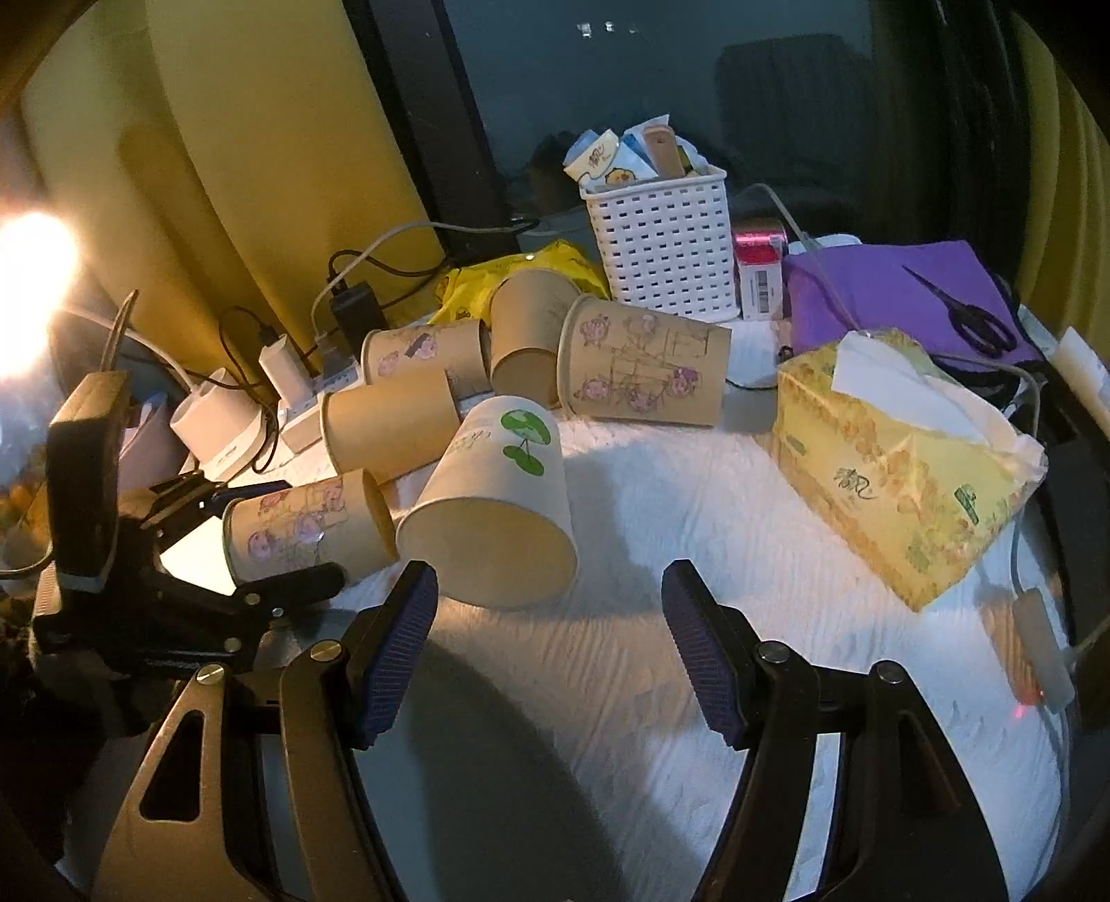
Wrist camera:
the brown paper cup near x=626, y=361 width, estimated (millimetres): 55
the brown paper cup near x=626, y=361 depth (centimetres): 20.0
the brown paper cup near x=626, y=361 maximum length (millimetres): 82
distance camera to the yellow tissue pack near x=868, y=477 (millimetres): 131
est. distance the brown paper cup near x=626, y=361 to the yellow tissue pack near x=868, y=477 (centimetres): 12.2
